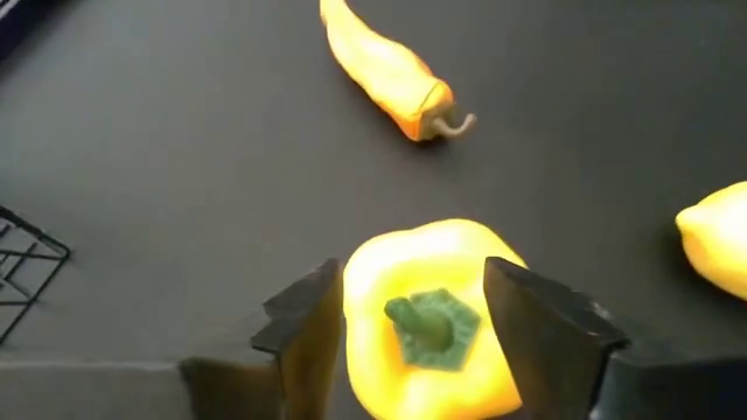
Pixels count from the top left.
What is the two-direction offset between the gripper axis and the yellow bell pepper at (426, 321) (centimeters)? Move the gripper 0.6 centimeters right and 1.8 centimeters down.
